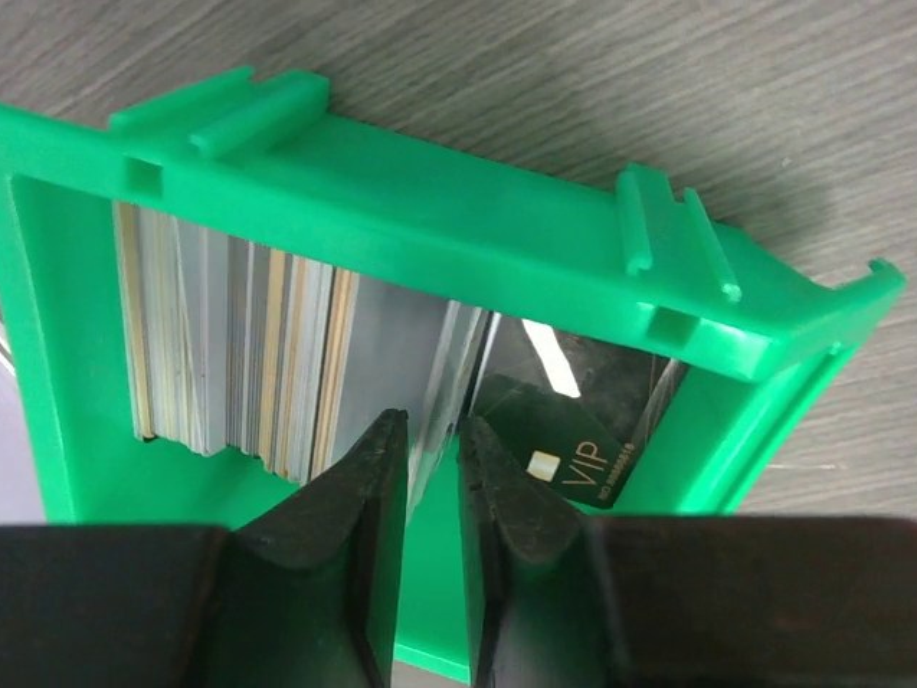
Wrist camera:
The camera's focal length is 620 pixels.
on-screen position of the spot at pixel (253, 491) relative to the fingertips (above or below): Below.
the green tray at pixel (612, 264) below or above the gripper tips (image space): Above.
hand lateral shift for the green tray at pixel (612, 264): Right: 3.0 centimetres.
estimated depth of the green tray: 10.0 centimetres.
